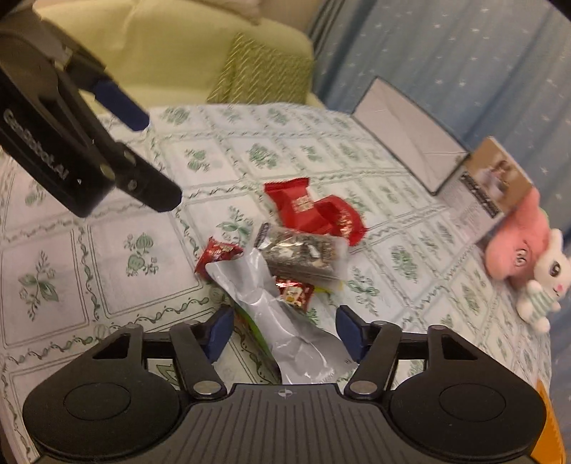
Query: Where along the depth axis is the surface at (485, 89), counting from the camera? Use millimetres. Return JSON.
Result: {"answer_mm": 555}
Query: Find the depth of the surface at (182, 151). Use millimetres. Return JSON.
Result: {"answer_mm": 260}
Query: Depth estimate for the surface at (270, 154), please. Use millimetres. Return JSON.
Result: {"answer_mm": 321}
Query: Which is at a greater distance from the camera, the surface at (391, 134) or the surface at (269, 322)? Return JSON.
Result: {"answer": "surface at (391, 134)"}
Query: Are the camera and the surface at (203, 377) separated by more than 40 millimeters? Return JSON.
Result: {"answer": true}
